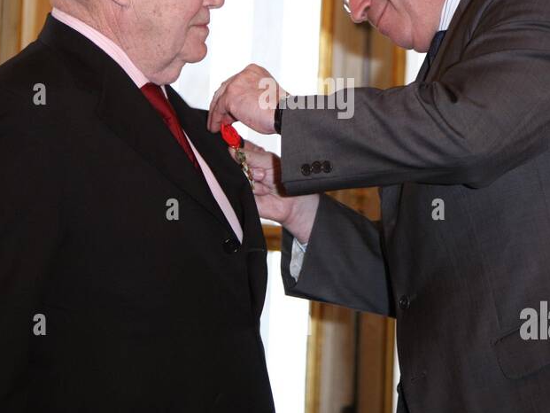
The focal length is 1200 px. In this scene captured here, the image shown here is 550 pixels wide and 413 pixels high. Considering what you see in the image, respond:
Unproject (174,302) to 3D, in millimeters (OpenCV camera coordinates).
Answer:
(-184, 176, 2229)

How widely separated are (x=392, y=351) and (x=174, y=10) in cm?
252

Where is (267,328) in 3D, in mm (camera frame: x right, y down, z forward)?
(-30, 465, 4631)

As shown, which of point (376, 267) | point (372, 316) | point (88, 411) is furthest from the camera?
point (372, 316)

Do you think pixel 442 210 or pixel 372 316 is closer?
pixel 442 210

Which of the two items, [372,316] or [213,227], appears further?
[372,316]

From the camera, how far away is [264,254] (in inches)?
99.8

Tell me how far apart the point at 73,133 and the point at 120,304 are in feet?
1.05

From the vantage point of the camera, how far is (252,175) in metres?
2.84

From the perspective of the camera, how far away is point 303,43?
15.3ft

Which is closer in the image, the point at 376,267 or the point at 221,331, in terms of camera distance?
the point at 221,331

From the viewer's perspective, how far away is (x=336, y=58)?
4645mm

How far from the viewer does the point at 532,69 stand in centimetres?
224

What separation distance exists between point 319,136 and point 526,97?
393 mm

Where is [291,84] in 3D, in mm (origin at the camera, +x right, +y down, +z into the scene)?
(65, -474, 4652)

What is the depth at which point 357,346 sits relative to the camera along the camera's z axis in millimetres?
4630

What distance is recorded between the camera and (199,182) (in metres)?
2.32

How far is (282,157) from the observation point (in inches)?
88.3

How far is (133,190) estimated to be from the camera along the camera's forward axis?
87.6 inches

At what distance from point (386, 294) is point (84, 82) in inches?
40.3

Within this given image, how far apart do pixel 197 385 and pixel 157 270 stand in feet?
0.74

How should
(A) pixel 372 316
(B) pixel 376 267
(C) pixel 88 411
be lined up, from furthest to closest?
(A) pixel 372 316 → (B) pixel 376 267 → (C) pixel 88 411

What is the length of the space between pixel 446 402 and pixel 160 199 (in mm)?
689
